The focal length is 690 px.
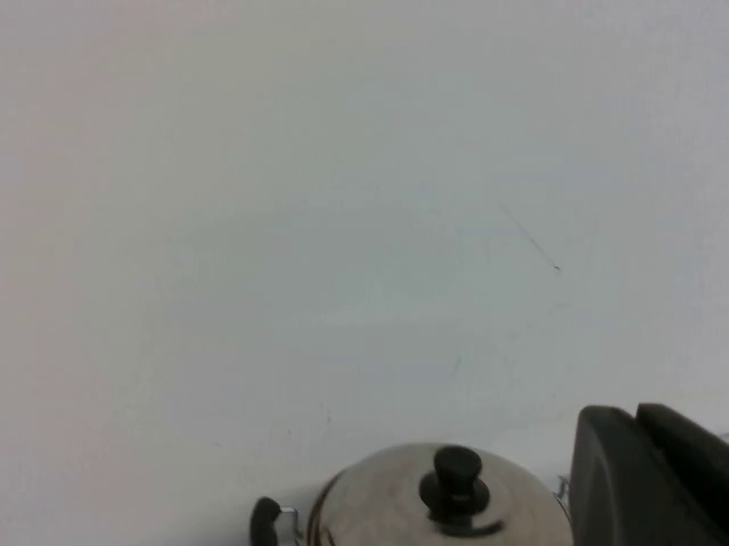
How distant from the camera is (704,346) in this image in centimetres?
82.9

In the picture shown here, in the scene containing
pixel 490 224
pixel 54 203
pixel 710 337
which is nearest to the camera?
pixel 54 203

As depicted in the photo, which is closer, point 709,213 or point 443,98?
point 443,98

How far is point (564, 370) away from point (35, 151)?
571 millimetres

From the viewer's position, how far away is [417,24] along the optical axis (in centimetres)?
58.5

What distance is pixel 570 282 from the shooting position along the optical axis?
28.86 inches

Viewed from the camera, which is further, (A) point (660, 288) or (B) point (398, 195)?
(A) point (660, 288)

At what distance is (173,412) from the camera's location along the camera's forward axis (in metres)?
0.65

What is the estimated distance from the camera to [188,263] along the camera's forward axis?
59.7cm

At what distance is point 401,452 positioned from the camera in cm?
62.8

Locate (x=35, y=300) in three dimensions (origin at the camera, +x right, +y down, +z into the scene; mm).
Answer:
(-265, 15, 567)

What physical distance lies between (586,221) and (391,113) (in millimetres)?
246

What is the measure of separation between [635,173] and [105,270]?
522 millimetres

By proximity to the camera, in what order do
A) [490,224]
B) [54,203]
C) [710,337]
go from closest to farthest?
[54,203], [490,224], [710,337]

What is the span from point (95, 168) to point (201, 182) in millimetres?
82

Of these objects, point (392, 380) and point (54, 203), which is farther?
point (392, 380)

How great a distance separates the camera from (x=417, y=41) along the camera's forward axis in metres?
0.59

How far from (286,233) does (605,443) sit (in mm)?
533

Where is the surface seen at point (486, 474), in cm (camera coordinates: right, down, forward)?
(10.6, 16.1, 57.6)

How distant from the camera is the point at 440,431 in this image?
75.5 centimetres

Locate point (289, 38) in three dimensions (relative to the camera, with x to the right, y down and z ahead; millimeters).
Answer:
(-56, -197, 557)

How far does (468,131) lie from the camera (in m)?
0.63

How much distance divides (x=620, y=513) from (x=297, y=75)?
1.754 ft
